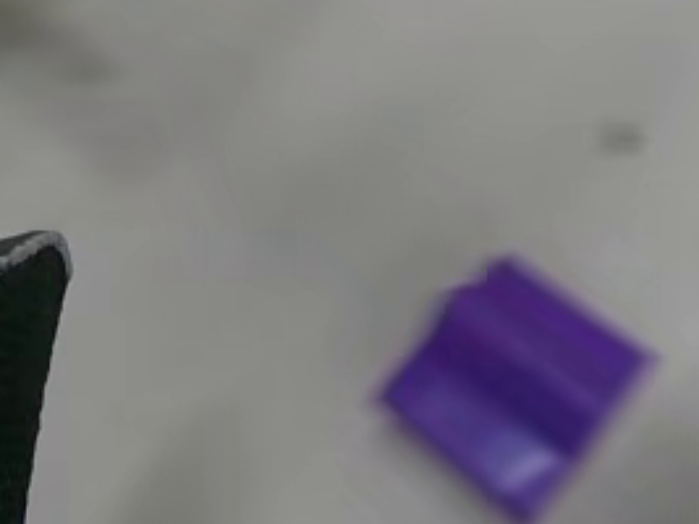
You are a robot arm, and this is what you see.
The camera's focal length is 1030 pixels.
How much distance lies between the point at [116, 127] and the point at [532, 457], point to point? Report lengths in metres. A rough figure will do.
0.10 m.
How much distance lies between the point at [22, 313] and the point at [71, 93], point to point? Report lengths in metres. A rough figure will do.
0.12 m.
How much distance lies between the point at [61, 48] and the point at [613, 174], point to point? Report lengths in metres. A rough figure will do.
0.11 m.
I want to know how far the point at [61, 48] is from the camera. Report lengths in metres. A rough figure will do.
0.20 m.
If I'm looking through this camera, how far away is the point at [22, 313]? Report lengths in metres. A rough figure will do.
0.09 m.
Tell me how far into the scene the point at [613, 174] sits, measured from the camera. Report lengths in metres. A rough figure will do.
0.19 m.
